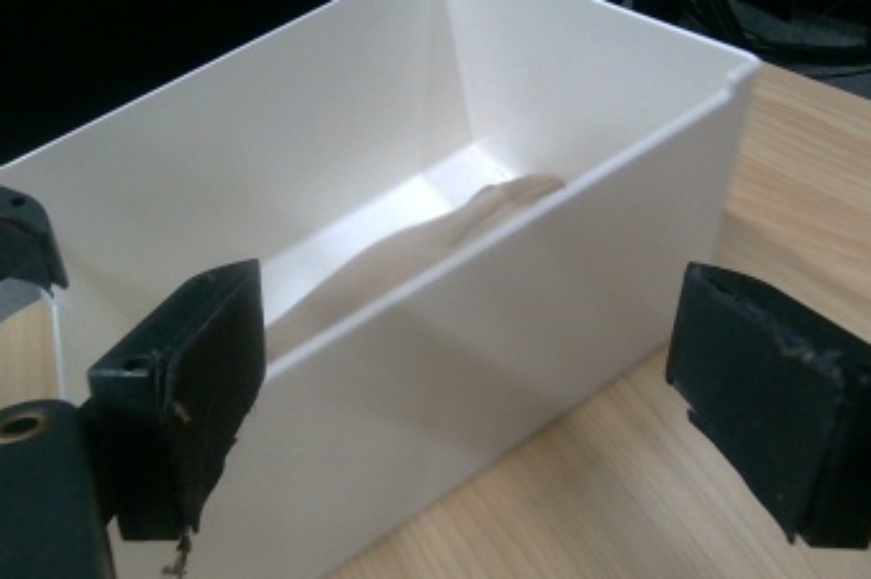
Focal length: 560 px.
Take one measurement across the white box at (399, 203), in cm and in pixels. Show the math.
Physical span: about 25.4 cm
Endpoints: (311, 14), (513, 445)
Apparent span = sqrt((513 - 311)^2 + (445 - 14)^2) = 476 px
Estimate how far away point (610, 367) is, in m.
0.264
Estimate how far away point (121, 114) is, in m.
0.294
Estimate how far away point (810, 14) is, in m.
1.312
